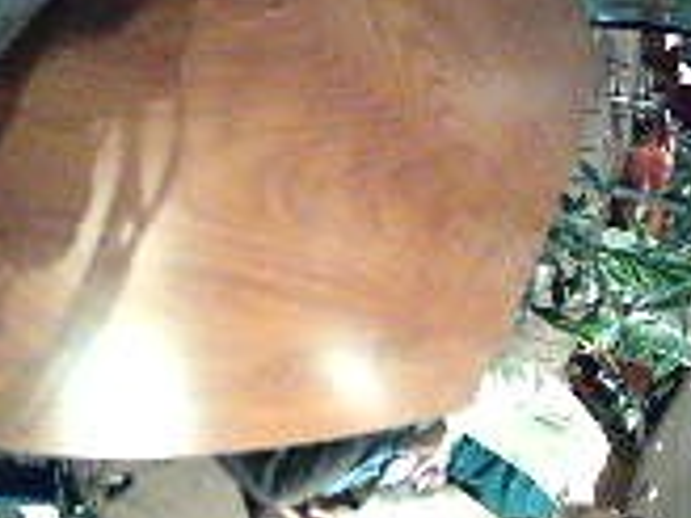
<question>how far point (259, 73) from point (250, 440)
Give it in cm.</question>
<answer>21.5 centimeters</answer>
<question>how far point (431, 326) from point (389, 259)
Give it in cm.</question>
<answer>9.5 centimeters</answer>
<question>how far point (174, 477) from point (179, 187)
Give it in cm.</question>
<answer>134.2 centimeters</answer>
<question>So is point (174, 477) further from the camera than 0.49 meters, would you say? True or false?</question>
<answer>True</answer>
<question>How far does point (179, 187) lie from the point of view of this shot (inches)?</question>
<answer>5.1 inches</answer>
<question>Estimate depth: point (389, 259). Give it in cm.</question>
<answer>21.7 centimeters</answer>
